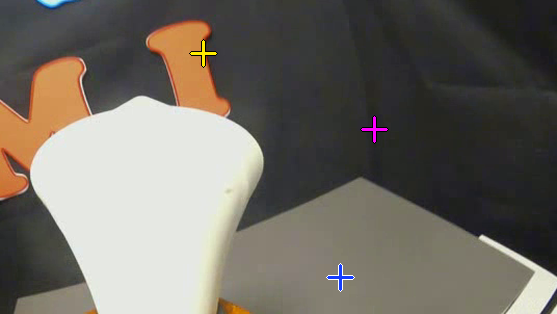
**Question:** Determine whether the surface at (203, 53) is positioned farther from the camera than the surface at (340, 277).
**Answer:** Yes.

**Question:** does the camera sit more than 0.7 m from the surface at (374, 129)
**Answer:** Yes.

